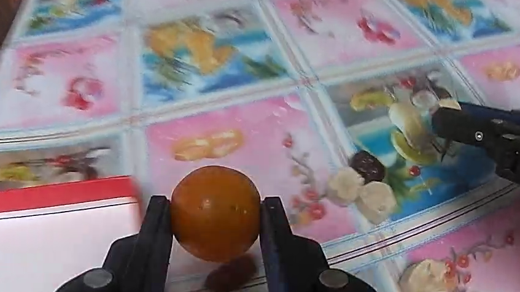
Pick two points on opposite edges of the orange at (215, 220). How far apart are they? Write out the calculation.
Actual size ~ 3.2 cm
Opposite edges: (215, 165), (215, 262)
Apparent size = 262 - 165 = 97 px
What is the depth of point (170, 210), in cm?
11.6
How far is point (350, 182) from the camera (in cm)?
22.6
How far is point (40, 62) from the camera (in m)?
0.369
